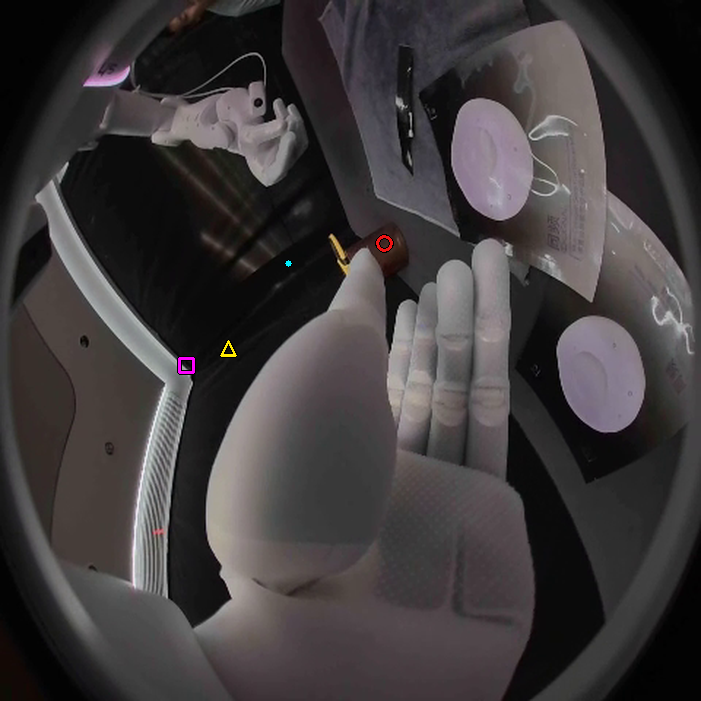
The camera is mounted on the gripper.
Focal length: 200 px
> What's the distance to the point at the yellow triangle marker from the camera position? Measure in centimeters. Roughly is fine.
146 cm
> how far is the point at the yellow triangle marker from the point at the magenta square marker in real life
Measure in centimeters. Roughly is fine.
52 cm
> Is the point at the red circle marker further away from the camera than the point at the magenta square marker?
no
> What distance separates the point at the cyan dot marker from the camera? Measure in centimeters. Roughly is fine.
140 cm
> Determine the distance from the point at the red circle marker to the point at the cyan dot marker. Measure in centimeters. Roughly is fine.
125 cm
